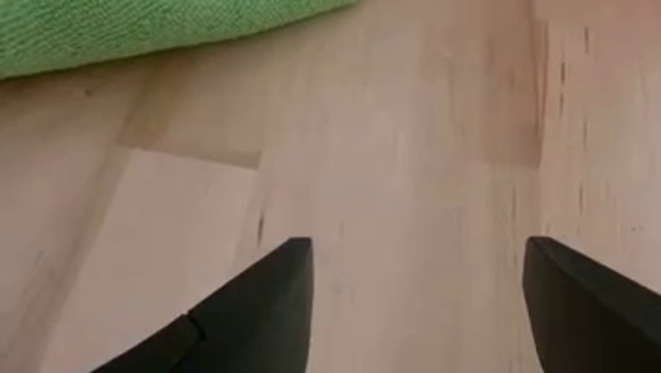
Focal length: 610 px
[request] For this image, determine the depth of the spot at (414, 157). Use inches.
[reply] 7.9 inches
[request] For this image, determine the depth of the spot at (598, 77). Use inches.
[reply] 8.8 inches
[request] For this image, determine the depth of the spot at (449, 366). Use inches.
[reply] 6.7 inches
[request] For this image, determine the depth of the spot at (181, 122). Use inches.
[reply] 8.0 inches
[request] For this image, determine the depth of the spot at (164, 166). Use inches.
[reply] 7.7 inches
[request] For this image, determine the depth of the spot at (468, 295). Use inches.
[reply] 7.1 inches
